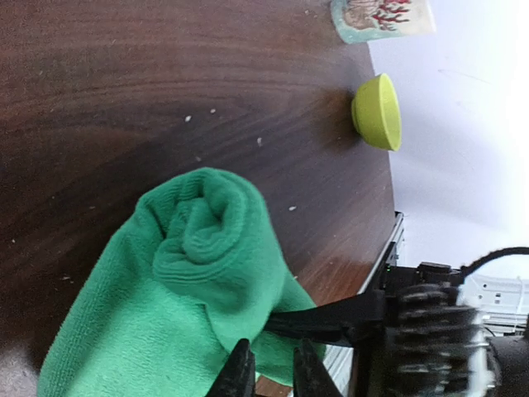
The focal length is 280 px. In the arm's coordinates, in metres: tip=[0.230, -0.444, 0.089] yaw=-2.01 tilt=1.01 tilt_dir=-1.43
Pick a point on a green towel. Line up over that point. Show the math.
Green towel: pixel (190, 279)
Spot straight below the gripper: (178, 313)
Gap right in the picture ≈ -0.014 m (measured parallel to the ground, though from here the point appears right of the landing spot)
Gap up in the picture ≈ 0.025 m
Picture right, in the arm's axes = (cos(yaw), sin(yaw)) = (cos(-2.01), sin(-2.01)) = (-0.425, -0.905)
Picture up, in the arm's axes = (-sin(yaw), cos(yaw)) = (0.905, -0.425)
Move = gap right × picture right + gap up × picture up = -0.014 × (-0.425, -0.905) + 0.025 × (0.905, -0.425) = (0.029, 0.002) m
Target = tip + move = (0.230, -0.444) + (0.029, 0.002) = (0.259, -0.442) m
Length of the move = √(0.029² + 0.002²) = 0.029 m
Already lined up (within 0.02 m)? 0.029 ≥ 0.02, so no
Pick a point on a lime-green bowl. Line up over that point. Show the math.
Lime-green bowl: pixel (375, 111)
Spot straight below the gripper: (178, 313)
Gap right in the picture ≈ 0.249 m
Gap up in the picture ≈ 0.187 m
Picture right, in the arm's axes = (cos(yaw), sin(yaw)) = (cos(-2.01), sin(-2.01)) = (-0.425, -0.905)
Picture up, in the arm's axes = (-sin(yaw), cos(yaw)) = (0.905, -0.425)
Move = gap right × picture right + gap up × picture up = 0.249 × (-0.425, -0.905) + 0.187 × (0.905, -0.425) = (0.063, -0.305) m
Target = tip + move = (0.230, -0.444) + (0.063, -0.305) = (0.293, -0.749) m
Length of the move = √(0.063² + (-0.305)²) = 0.311 m
Already lined up (within 0.02 m)? 0.311 ≥ 0.02, so no
